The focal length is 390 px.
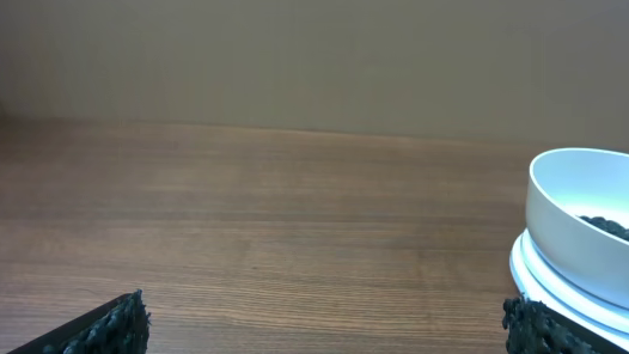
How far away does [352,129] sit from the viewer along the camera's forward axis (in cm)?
61.7

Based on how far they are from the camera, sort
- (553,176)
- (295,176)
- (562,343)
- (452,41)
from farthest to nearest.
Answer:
(452,41), (295,176), (553,176), (562,343)

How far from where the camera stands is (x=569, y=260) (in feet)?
0.869

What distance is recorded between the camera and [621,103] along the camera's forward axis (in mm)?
566

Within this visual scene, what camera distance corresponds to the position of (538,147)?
59.2cm

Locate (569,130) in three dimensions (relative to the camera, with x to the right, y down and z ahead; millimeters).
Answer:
(407, -74, 593)

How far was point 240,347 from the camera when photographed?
0.277 m

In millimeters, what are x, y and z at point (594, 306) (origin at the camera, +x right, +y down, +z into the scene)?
(202, 93, 264)

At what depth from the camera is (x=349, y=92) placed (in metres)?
0.588

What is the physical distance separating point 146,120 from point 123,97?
46 mm

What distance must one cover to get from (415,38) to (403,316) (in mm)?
397

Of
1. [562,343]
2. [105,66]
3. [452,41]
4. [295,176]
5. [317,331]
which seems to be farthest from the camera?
[105,66]

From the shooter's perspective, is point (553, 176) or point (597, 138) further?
point (597, 138)

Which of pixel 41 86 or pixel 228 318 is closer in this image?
pixel 228 318

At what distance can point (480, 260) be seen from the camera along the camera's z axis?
362 millimetres

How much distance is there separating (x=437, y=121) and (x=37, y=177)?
1.773 ft

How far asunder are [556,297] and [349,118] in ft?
1.291

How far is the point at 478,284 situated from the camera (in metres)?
0.335

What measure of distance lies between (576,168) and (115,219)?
0.454m

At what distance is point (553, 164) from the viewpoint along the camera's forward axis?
1.112 ft

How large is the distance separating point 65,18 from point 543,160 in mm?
633

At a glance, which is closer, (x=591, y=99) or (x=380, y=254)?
(x=380, y=254)

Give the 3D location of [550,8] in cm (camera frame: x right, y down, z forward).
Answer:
(32.4, -23.0, 51.1)
